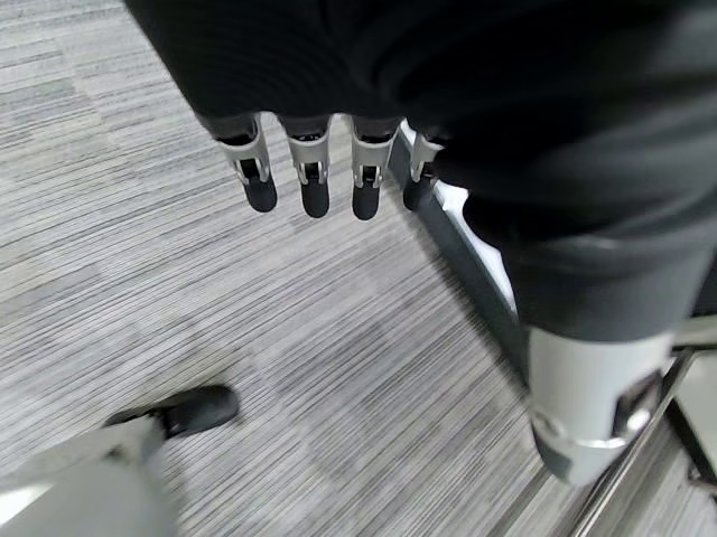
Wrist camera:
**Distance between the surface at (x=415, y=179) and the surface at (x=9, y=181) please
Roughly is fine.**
69 centimetres

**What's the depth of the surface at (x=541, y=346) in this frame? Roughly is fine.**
6 centimetres

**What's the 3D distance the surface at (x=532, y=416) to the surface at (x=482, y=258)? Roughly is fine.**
61 centimetres

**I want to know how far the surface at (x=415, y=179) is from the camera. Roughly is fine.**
15 centimetres

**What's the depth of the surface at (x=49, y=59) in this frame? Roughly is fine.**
57 centimetres

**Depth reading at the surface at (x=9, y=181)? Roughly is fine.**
52 centimetres

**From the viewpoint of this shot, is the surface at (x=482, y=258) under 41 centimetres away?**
no

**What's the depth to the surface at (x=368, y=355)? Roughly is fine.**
68 centimetres

